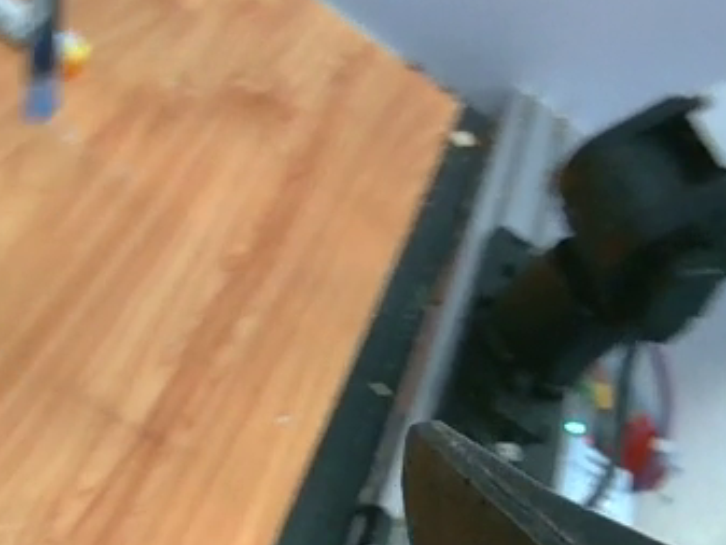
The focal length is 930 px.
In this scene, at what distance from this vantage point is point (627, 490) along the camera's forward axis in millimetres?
522

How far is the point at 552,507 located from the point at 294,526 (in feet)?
0.941

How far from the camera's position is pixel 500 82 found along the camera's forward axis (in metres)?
0.792

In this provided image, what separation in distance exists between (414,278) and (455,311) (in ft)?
0.100

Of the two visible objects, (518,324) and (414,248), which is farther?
(414,248)

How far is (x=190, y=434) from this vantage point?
1.223 feet

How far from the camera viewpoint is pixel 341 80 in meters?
0.630

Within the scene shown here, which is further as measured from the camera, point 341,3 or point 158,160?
point 341,3

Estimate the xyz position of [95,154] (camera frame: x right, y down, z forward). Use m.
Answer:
(-0.131, -0.059, 0.445)

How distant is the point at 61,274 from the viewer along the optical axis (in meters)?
0.385

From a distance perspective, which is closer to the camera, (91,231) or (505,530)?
(505,530)

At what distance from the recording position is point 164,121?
49.3 centimetres

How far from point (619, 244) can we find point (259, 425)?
0.180 meters

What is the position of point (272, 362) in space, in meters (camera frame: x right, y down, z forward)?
(-0.042, 0.041, 0.426)

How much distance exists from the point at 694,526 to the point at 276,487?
26.6 centimetres

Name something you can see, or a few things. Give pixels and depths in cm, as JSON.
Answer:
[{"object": "black rail", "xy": [363, 541], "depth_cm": 39.6}]

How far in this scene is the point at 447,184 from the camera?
2.082ft

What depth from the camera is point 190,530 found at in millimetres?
344
